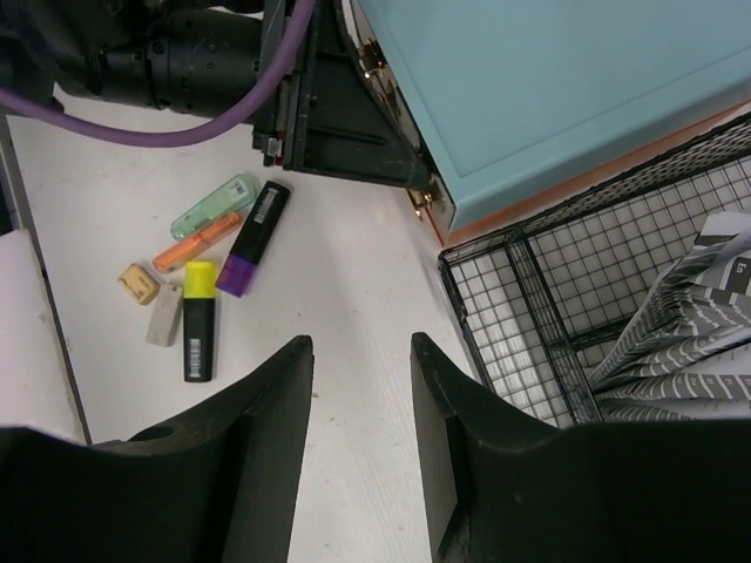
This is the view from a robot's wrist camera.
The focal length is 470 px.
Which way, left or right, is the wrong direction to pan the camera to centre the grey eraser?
right
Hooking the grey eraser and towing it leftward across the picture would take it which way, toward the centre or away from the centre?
away from the centre
